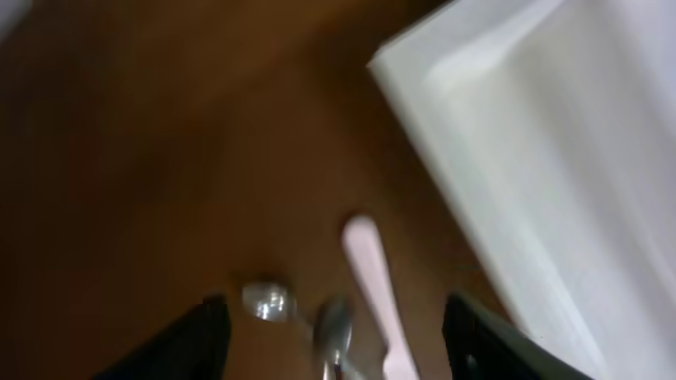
Whether the white utensil is to the gripper's right.
yes

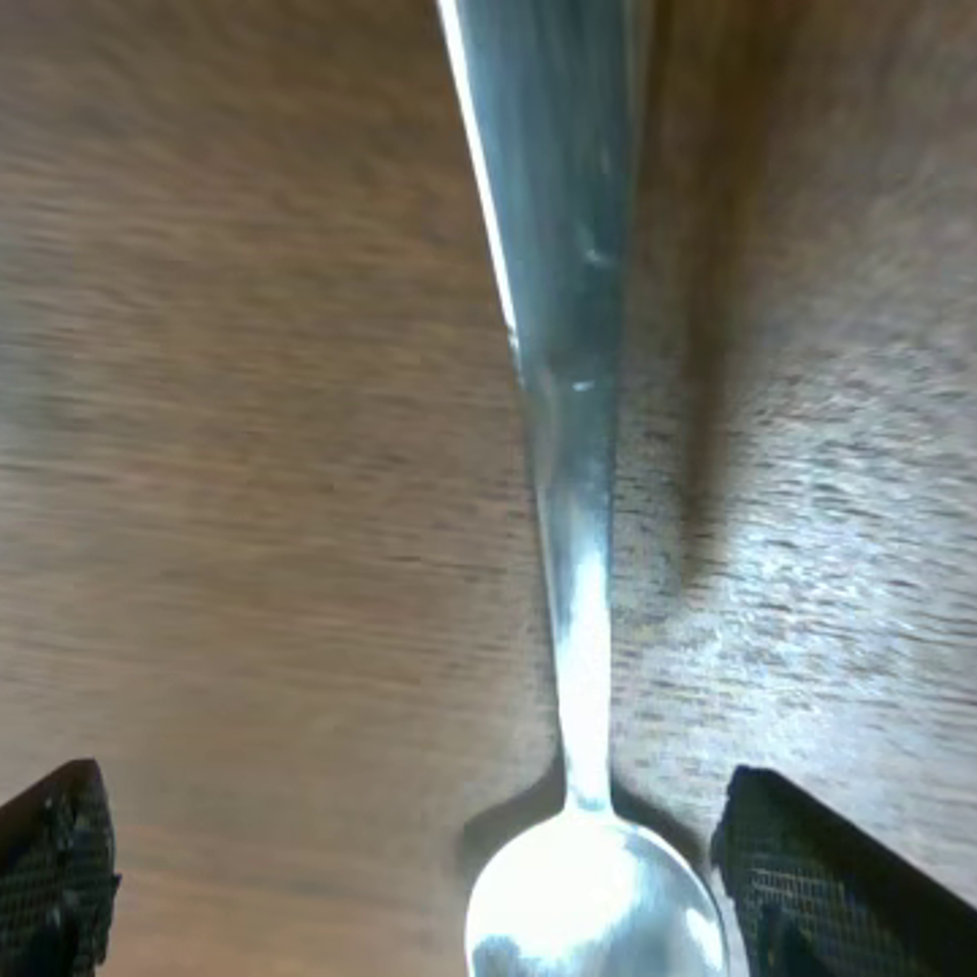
Whether the spoon is to the gripper's right.
yes

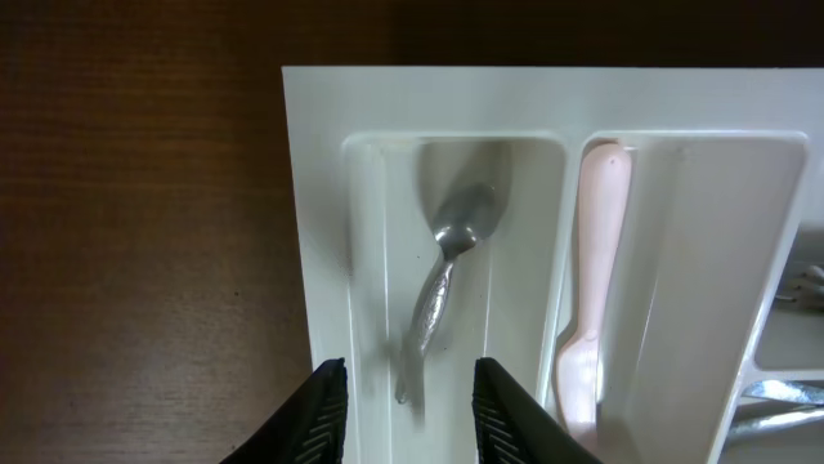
Whether the spoon at (468, 217) is to the gripper's right.
yes

